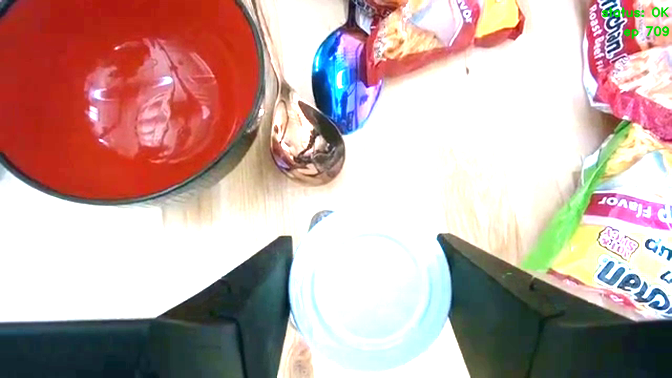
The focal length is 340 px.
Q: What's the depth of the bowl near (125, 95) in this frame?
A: Approximately 0.169 meters
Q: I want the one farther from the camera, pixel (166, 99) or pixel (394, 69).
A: Pixel (394, 69)
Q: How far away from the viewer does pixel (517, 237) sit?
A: Approximately 0.210 meters
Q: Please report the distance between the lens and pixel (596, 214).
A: Approximately 0.179 meters
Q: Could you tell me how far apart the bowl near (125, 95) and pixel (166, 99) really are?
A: Approximately 0.020 meters
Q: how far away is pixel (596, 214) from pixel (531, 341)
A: Approximately 0.157 meters
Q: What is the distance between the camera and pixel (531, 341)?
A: Approximately 0.062 meters
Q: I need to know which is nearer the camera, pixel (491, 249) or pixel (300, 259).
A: Pixel (300, 259)
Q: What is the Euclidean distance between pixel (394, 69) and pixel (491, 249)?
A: Approximately 0.124 meters
